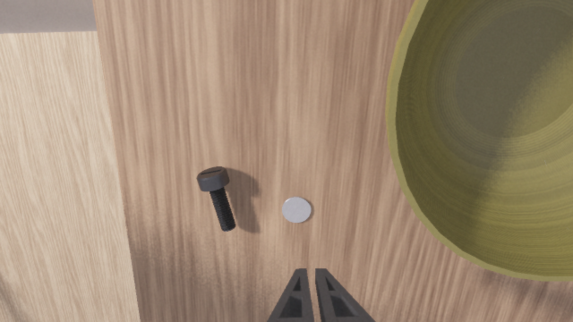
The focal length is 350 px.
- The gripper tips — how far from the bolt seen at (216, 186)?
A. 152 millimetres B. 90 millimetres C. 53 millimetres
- B
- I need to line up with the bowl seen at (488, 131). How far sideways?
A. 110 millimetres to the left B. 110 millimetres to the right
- B
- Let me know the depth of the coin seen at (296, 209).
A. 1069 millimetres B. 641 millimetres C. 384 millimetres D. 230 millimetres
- D
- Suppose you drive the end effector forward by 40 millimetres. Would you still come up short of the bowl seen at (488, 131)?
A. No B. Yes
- B
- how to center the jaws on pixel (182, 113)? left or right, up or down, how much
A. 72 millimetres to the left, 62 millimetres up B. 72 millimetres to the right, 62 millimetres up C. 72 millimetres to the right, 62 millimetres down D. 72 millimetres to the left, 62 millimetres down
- A
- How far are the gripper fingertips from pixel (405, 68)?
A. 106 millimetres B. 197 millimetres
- A
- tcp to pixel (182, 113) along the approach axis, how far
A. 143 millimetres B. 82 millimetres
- B
